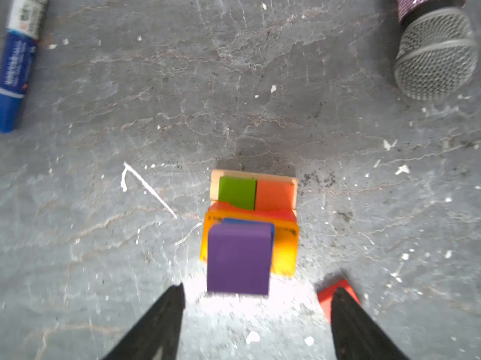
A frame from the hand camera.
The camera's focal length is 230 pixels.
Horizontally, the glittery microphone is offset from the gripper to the right.
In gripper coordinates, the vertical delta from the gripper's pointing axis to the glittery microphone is 9.0 cm up.
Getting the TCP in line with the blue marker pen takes 21.4 cm left and 7.7 cm up.
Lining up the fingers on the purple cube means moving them 0.8 cm left and 0.5 cm up.
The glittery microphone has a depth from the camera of 15.2 cm.
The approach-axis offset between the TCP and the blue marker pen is 16.3 cm.
